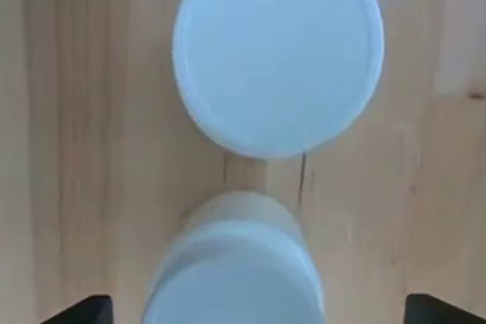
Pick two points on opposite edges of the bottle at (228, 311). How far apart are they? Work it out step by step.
Real size ≈ 3.4 cm
Edge pixels: (144, 311), (324, 311)
Apparent size = 324 − 144 = 180 px
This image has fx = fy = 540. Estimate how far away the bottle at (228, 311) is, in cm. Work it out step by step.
Distance = focal length × real size ÷ apparent size = 540 × 3.4 ÷ 180 = 10.2 cm
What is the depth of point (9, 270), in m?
0.177
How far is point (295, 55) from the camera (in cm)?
9.3
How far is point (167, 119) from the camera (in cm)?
16.4
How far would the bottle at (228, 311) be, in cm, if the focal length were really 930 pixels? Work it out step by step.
Distance = focal length × real size ÷ apparent size = 930 × 3.4 ÷ 180 = 17.6 cm
